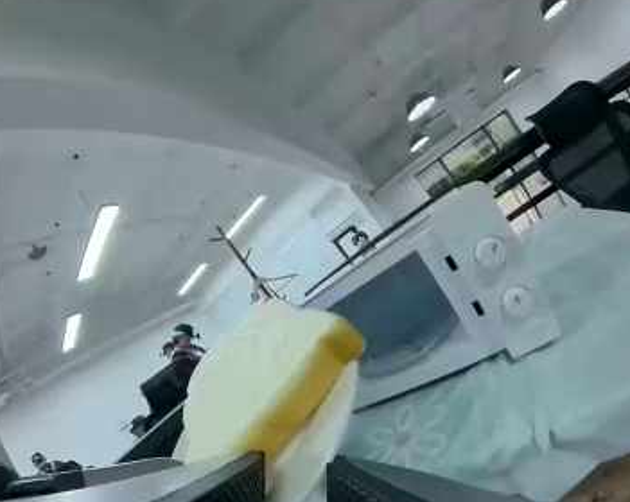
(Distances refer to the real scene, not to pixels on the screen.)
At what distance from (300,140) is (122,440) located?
5514 millimetres

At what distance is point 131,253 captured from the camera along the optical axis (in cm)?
396.8

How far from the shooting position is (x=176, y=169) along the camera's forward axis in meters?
3.634

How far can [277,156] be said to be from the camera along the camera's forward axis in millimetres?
2564

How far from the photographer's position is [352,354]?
11.4 centimetres

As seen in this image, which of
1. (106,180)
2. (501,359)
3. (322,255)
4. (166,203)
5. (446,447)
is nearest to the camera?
(446,447)

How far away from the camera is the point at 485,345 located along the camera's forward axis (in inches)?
14.24

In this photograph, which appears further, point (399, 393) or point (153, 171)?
point (153, 171)

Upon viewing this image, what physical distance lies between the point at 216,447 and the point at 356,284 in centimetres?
35.6

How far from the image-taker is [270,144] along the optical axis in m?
2.309

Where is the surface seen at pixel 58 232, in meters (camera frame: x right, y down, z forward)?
(-3.135, -0.417, 2.642)

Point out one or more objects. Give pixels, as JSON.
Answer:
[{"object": "bread", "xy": [253, 382]}]

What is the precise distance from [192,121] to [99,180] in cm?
223.3

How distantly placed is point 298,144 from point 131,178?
215.6 centimetres

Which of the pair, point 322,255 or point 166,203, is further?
point 322,255

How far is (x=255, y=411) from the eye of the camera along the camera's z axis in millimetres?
102

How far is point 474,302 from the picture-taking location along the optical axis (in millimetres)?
362

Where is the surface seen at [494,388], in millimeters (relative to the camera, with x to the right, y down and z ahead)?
(254, 177, 306)
